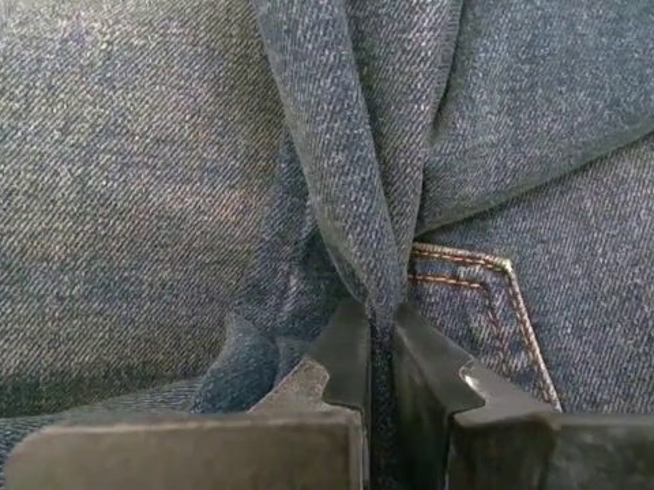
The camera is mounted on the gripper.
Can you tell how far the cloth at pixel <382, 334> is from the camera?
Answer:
90mm
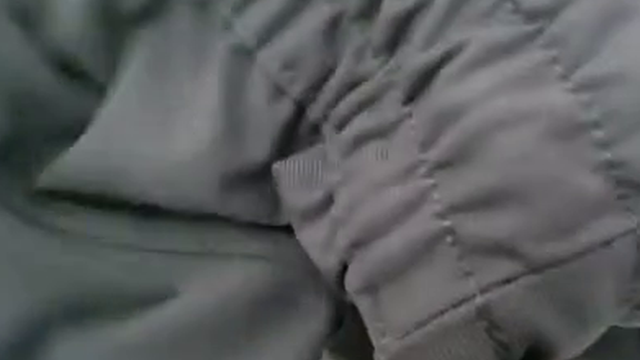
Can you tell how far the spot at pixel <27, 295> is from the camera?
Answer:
114mm
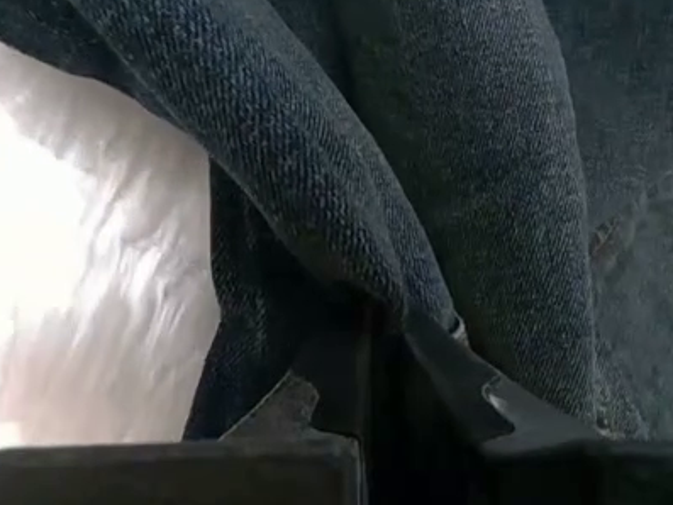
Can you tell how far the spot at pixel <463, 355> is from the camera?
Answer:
82mm
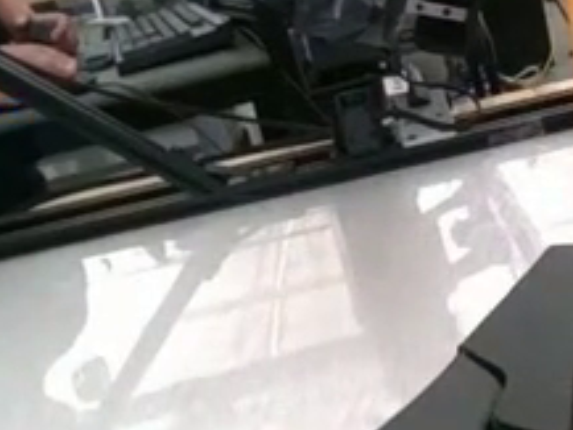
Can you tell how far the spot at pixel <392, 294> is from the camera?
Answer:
558mm
